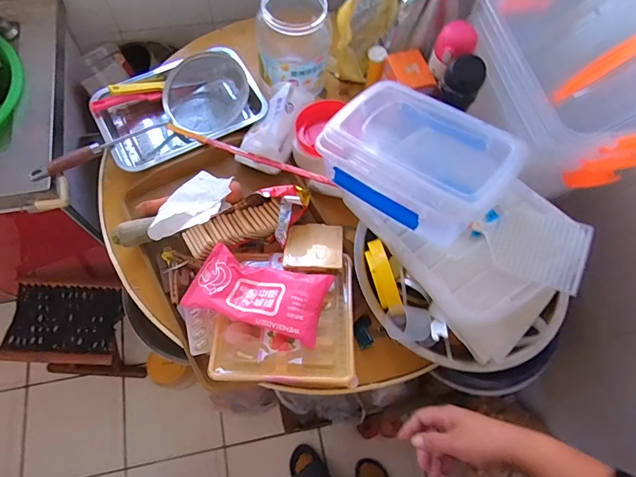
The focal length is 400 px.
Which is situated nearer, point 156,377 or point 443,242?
point 443,242

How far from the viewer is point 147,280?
671 millimetres

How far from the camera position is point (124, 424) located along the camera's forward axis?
4.222 ft

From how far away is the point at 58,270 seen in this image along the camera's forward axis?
51.72 inches

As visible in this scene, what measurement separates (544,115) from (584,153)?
8.2 centimetres

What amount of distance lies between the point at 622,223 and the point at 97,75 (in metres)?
1.208

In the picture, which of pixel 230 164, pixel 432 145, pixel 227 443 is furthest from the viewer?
pixel 227 443

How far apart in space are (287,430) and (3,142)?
3.362 ft

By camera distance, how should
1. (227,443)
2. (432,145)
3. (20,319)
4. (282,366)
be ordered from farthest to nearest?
1. (227,443)
2. (20,319)
3. (432,145)
4. (282,366)

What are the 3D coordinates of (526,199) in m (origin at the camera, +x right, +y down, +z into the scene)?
(0.308, -0.058, 0.605)

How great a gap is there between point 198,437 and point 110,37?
1223 millimetres

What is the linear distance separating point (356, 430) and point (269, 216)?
3.116 ft

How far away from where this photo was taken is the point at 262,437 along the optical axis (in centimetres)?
126.9

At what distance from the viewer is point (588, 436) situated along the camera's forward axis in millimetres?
1072

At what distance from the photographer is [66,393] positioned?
1293mm

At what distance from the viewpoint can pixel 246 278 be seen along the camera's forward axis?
0.620 metres

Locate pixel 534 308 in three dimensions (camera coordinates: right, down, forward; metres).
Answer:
(0.311, 0.101, 0.586)

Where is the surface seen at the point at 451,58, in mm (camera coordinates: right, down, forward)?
(220, -298, 670)

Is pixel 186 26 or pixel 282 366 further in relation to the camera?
pixel 186 26

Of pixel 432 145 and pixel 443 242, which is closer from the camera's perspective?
pixel 443 242

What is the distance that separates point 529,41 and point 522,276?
0.513m

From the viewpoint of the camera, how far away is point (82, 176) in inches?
37.50

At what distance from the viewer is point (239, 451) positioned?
1.271 m
